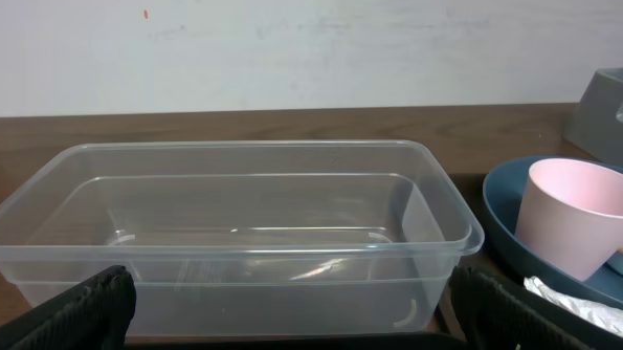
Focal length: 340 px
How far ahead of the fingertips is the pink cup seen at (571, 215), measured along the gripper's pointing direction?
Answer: 12.7 cm
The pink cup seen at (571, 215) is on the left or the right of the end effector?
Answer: right
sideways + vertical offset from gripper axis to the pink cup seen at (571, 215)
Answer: 20.0 cm right, then 6.7 cm down
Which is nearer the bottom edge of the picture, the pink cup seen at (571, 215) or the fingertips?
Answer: the fingertips
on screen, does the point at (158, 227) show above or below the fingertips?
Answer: above
